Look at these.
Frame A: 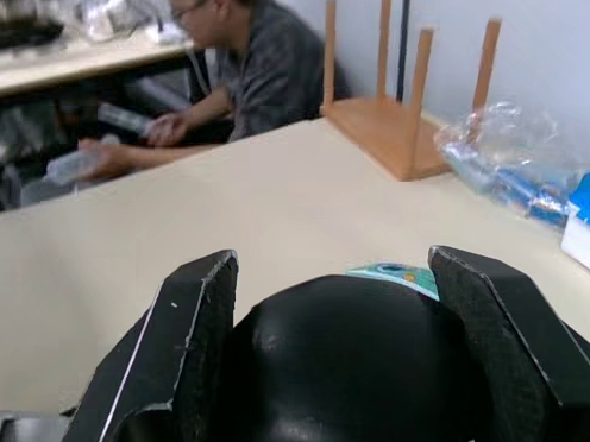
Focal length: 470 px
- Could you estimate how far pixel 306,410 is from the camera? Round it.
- 3 inches
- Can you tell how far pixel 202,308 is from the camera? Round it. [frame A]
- 3 inches
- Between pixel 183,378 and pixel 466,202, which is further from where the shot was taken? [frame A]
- Pixel 466,202
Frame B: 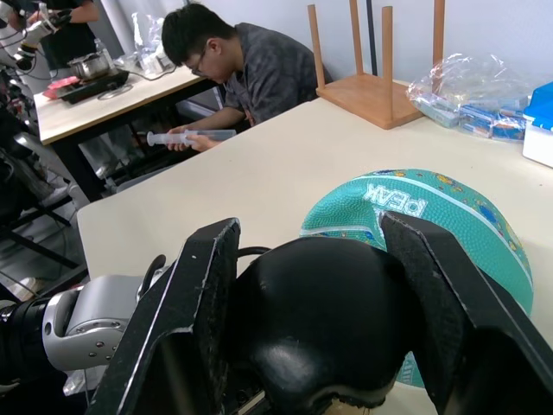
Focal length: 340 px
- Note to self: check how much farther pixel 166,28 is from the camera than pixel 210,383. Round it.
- 39 inches
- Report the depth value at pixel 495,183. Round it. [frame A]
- 26 inches
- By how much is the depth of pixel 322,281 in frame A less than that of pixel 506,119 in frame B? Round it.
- 18 inches
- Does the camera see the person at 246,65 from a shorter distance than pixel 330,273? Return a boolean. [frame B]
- False
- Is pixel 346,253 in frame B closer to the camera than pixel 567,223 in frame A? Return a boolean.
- True
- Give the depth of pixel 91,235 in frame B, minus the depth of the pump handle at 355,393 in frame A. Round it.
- 21 inches
